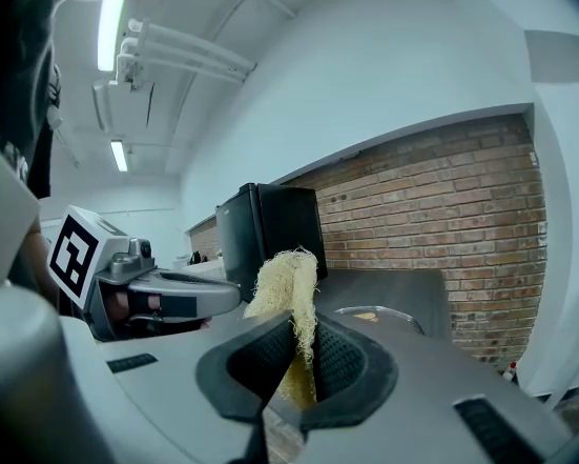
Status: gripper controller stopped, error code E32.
Give the depth of the spot at pixel x=193, y=212 relative to the camera. Round it.
Answer:
roughly 2.8 m
Let me check the distance from the scrubber @ x=286, y=284 to the spot at pixel x=177, y=182. Round it.
Answer:
roughly 4.7 m
Can you tell if the spot at pixel x=300, y=183 is closer to the camera than the scrubber @ x=286, y=284? (Y/N)
Answer:
N
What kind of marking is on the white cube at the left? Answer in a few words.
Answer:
A black-and-white square code
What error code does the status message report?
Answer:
The status message reports error code E32.
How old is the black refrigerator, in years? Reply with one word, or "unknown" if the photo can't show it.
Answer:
Unknown
The spot at pixel x=300, y=183 to the spot at pixel x=251, y=283, how far? Round it.
Answer:
roughly 0.8 m
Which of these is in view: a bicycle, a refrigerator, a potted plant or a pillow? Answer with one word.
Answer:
Refrigerator
